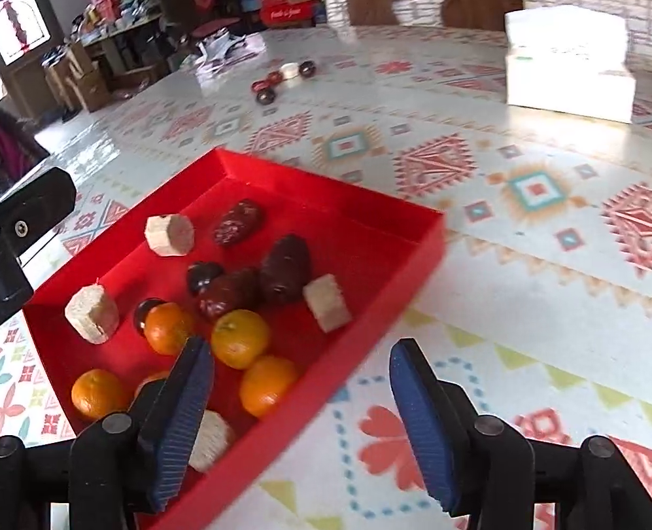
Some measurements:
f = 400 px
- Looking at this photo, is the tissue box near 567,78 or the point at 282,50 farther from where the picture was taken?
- the point at 282,50
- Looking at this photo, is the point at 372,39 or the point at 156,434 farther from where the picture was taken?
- the point at 372,39
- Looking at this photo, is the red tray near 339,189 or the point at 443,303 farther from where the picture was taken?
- the red tray near 339,189
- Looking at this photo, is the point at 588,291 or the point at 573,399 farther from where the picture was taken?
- the point at 588,291
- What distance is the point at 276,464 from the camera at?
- 18.3 cm
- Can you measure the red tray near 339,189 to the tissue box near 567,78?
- 26.7 cm
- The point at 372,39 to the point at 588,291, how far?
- 59.7 cm
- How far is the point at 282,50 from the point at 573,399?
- 74.3 cm
